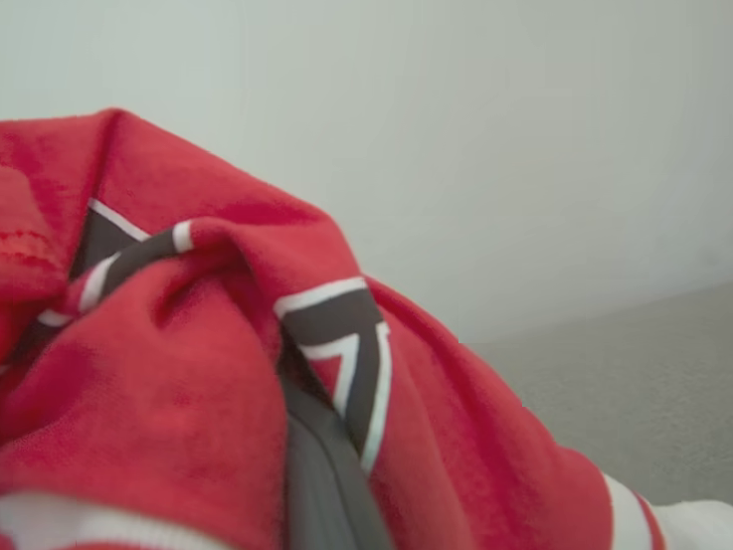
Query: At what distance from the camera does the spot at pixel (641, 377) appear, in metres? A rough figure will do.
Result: That's 0.45 metres.
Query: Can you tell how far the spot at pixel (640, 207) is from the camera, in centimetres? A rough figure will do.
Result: The spot at pixel (640, 207) sits about 87 centimetres away.
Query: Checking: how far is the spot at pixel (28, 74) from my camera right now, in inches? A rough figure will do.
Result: Close to 21 inches.
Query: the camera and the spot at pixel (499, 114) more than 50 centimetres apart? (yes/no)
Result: yes
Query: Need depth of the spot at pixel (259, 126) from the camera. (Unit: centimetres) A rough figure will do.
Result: Maybe 65 centimetres.
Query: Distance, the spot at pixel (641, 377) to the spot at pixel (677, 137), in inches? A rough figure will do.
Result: About 23 inches.
